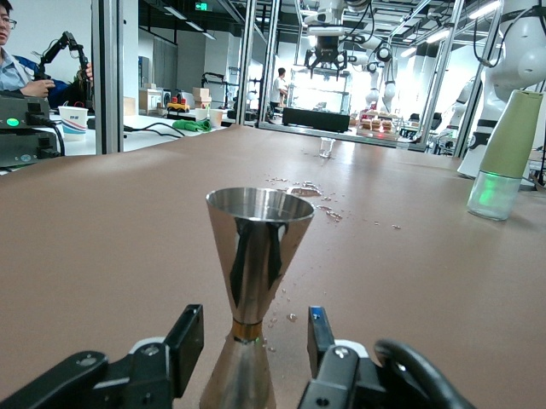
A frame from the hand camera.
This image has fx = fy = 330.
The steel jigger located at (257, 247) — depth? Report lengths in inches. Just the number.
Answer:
4.8
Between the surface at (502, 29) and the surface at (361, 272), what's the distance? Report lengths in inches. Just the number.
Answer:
39.7
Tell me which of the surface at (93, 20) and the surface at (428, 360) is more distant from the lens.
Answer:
surface at (93, 20)
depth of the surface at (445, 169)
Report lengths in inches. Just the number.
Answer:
48.0
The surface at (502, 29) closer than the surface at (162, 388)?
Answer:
no
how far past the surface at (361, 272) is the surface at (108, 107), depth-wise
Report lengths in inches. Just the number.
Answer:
11.7
